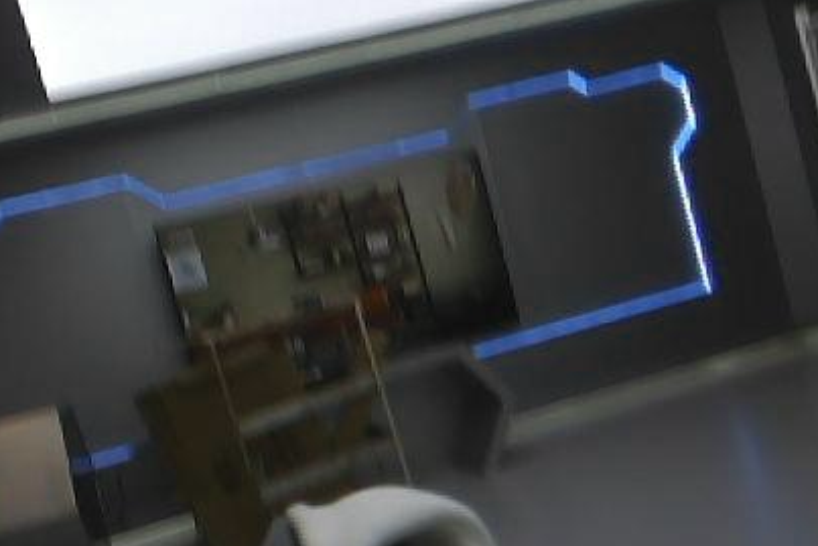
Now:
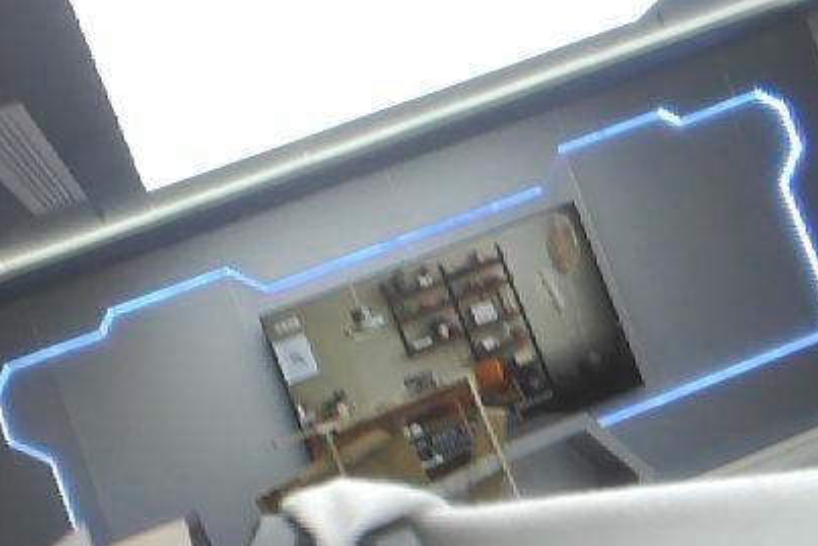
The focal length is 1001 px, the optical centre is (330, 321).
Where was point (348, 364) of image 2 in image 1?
[237, 279]
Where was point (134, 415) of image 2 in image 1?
[16, 308]
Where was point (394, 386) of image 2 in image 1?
[281, 303]
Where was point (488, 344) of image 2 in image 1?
[377, 272]
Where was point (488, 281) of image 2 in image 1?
[385, 214]
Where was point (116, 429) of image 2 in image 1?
out of view
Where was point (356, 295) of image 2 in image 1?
[253, 215]
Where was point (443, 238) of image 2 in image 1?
[346, 170]
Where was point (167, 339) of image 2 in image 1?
[55, 235]
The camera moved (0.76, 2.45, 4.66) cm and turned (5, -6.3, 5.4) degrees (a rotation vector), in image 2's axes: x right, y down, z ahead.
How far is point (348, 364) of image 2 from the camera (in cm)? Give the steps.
In image 1: (237, 279)
Lens distortion: small
Without the rotation = (237, 279) rotated by (-5, 6.3, -5.4) degrees = (348, 370)
Shift in y = 370 − 364 = 6 px, too small to triangulate
Depth by eye ≈ 585.4 cm
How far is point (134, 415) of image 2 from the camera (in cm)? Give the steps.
In image 1: (16, 308)
Lens distortion: small
Without the rotation = (16, 308) rotated by (-5, 6.3, -5.4) degrees = (136, 418)
Shift in y = 418 − 415 = 3 px, too small to triangulate
Depth by eye ≈ 582.0 cm
